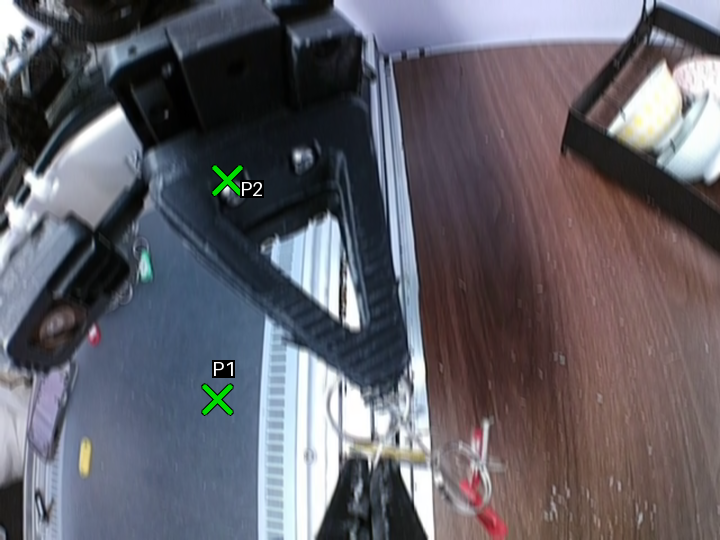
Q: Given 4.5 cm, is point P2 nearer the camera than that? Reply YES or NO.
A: NO
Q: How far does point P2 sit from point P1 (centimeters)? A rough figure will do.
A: Somewhere around 33 cm.
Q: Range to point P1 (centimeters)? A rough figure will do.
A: The depth is 36 cm.
